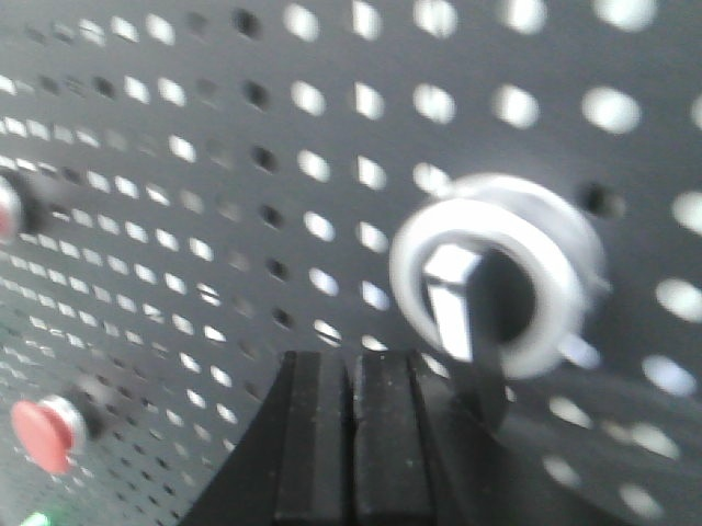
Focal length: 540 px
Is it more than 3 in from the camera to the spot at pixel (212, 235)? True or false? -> true
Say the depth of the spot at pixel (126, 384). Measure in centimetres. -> 23.5 cm
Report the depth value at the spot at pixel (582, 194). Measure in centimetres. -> 10.9 cm
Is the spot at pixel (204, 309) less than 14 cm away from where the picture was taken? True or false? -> false
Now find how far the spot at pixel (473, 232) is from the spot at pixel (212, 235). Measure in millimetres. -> 95 mm
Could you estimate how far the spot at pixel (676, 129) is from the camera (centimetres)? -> 9.6 cm
